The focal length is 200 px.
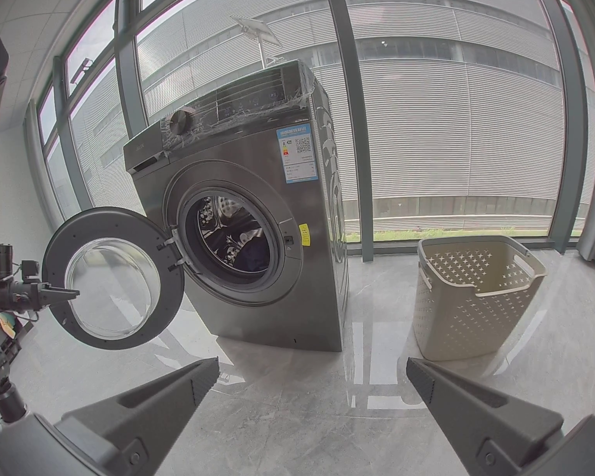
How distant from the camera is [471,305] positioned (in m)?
0.391

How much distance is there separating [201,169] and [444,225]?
1294 millimetres

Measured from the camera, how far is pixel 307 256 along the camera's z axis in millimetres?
492

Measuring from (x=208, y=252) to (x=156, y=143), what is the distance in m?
0.378

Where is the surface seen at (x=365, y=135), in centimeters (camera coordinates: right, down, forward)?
(31.6, -49.6, 88.1)

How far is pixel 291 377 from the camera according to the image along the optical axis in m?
0.599

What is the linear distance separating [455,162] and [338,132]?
661mm

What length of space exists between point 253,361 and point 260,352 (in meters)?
0.050

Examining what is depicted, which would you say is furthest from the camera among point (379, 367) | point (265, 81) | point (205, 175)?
point (379, 367)

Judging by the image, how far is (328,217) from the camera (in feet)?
1.442

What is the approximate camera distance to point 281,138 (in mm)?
381

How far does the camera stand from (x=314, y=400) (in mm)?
511

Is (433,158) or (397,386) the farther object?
(433,158)

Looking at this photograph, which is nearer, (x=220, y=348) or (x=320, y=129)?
(x=320, y=129)

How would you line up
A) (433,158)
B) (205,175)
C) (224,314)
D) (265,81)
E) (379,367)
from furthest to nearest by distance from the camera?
(433,158) → (224,314) → (379,367) → (205,175) → (265,81)

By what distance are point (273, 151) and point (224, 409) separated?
78.0 cm

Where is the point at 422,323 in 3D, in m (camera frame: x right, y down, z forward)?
(0.408, 0.273, 0.549)

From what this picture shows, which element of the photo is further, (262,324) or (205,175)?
(262,324)

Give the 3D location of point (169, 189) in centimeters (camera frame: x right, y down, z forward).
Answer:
(-36.3, -14.4, 51.7)

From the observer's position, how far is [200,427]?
452 millimetres

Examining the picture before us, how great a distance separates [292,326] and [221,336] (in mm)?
416

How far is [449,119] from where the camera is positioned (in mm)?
791

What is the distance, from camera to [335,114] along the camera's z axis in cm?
94.1
